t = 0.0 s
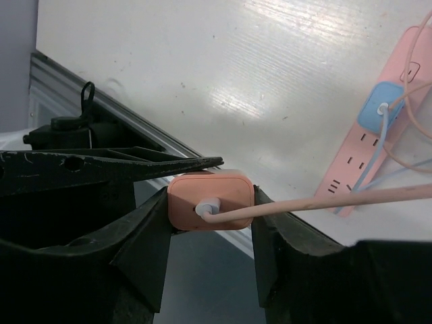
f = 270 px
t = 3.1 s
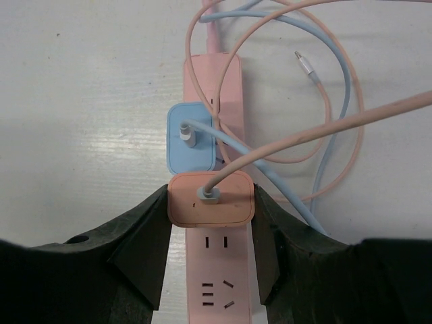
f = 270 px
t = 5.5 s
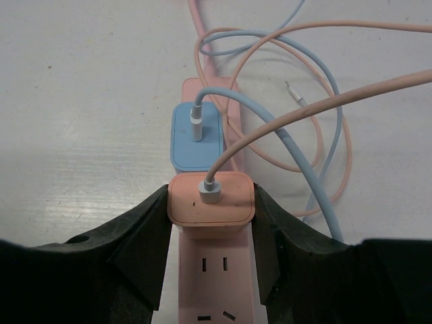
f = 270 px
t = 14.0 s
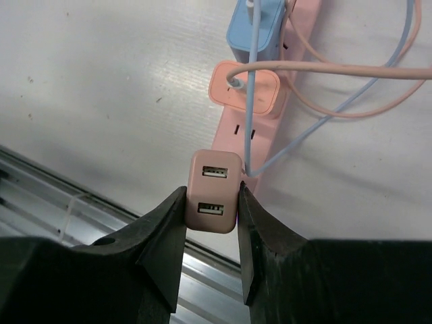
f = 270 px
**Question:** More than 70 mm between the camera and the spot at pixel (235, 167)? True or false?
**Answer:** true

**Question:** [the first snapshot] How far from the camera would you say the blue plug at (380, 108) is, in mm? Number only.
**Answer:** 216

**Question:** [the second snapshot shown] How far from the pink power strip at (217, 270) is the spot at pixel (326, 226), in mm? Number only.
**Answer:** 90

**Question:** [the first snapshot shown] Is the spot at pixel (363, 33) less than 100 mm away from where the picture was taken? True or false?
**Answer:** false

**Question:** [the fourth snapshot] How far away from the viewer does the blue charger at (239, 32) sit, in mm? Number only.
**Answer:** 161

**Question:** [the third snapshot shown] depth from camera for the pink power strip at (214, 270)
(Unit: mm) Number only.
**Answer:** 157

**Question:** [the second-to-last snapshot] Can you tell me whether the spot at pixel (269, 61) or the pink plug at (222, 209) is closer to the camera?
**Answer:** pink plug at (222, 209)

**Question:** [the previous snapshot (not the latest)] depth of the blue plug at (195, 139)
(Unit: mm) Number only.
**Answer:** 137

